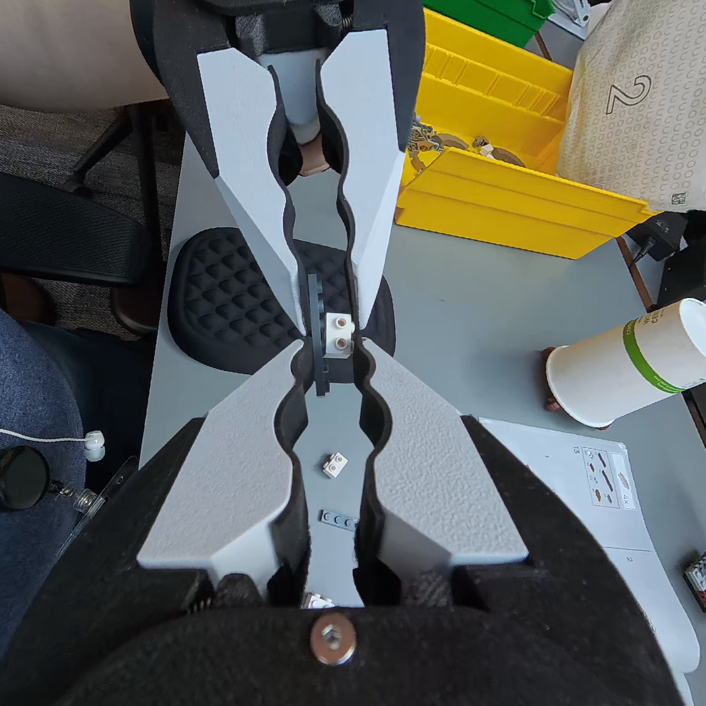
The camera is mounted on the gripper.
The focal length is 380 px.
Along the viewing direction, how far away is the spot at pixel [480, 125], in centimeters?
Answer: About 53.1 cm.
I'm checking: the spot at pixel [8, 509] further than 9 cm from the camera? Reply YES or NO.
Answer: YES.
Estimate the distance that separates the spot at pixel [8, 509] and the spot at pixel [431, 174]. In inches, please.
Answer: About 14.8 in.
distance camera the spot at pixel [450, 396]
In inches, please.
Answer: That's 13.6 in.
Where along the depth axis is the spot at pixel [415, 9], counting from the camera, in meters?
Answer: About 0.138 m.
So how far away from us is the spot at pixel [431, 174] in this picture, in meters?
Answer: 0.351 m.
